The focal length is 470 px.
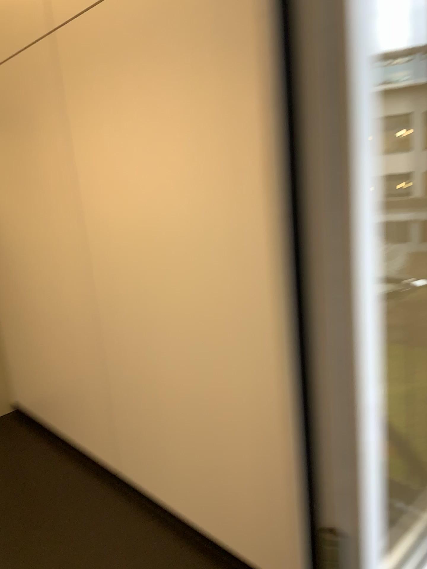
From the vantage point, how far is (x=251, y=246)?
1411mm

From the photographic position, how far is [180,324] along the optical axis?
1.79 meters

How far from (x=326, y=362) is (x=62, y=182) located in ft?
6.60

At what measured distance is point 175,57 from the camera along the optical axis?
1500 mm

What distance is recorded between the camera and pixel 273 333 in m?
1.43

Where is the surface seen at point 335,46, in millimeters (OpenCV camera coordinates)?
(100, -188, 385)

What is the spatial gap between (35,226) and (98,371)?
0.85 metres

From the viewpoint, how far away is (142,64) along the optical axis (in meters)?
1.62

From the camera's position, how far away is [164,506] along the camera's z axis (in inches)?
84.6

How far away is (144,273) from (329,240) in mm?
1507

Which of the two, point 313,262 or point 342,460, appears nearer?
point 313,262

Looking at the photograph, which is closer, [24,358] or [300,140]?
[300,140]

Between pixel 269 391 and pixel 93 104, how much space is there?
51.0 inches

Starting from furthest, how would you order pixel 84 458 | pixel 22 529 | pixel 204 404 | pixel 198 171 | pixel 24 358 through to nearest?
pixel 24 358, pixel 84 458, pixel 22 529, pixel 204 404, pixel 198 171

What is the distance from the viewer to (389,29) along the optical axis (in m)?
0.98

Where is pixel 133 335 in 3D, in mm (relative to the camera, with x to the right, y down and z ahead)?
(-342, 248, 2049)

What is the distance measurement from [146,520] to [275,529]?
76cm

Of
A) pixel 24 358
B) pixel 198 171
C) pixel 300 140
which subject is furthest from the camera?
pixel 24 358

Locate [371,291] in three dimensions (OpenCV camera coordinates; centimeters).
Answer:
(14, 1, 42)

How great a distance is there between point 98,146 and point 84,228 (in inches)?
15.7

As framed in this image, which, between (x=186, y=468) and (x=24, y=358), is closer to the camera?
(x=186, y=468)

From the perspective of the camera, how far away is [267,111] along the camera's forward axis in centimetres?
113

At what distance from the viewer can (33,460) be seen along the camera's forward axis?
2.73 metres
